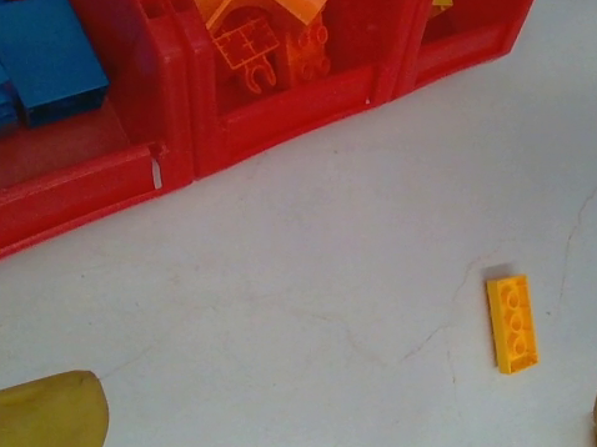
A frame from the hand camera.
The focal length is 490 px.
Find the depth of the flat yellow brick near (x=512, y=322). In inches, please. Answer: Roughly 13.3 in from the viewpoint.
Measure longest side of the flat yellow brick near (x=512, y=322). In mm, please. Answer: Roughly 65 mm.
